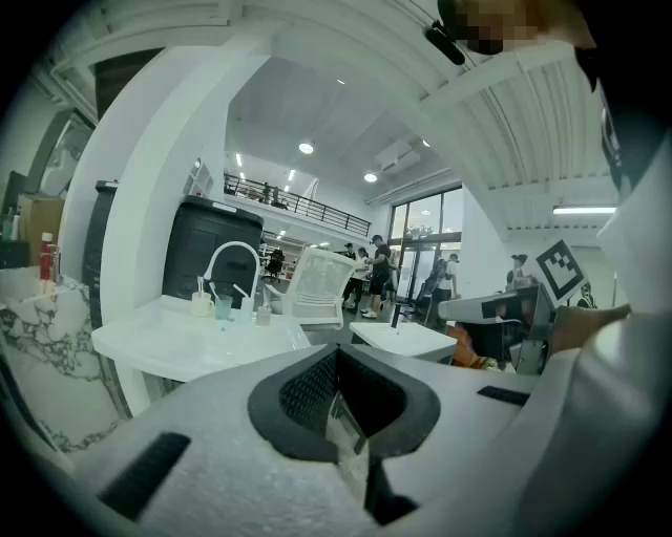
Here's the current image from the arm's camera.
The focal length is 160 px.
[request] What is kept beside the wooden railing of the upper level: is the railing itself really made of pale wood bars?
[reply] No, the railing is dark, with thin bars.
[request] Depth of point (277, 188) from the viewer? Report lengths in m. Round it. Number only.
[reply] 5.6
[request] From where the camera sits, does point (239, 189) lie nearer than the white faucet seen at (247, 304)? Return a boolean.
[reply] false
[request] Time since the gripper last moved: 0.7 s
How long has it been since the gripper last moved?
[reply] It has been 0.7 s since the gripper last moved.
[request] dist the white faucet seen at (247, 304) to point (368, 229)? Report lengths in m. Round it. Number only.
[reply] 7.2
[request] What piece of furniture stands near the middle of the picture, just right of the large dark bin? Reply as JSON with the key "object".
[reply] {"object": "chair"}
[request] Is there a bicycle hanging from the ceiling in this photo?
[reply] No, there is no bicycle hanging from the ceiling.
